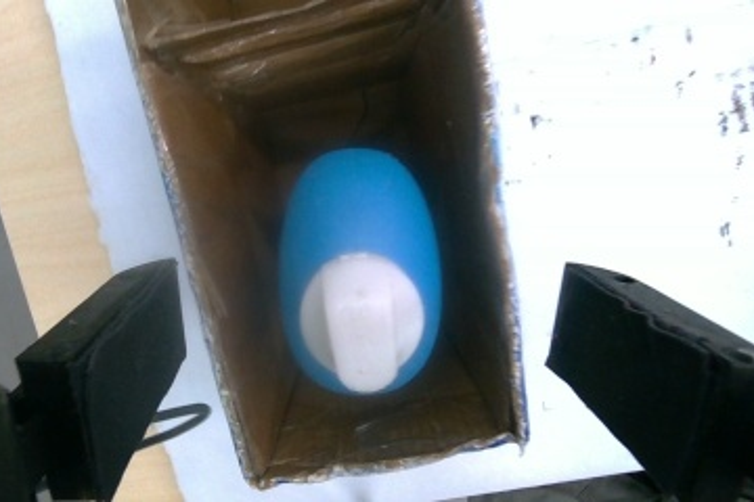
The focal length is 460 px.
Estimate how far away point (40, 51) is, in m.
0.32
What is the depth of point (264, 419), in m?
0.18
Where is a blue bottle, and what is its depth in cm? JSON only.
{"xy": [359, 243], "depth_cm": 12.8}
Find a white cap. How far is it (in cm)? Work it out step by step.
Position in the image: (361, 316)
Edge pixels: (317, 272), (406, 361)
Apparent size = √((406 - 317)² + (361 - 272)²) = 126 px
Actual size ≈ 3.2 cm
Depth = focal length · actual size / apparent size = 460 · 3.2 / 126 = 11.7 cm
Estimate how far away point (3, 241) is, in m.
1.04
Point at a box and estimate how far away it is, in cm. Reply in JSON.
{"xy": [281, 78], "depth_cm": 21.9}
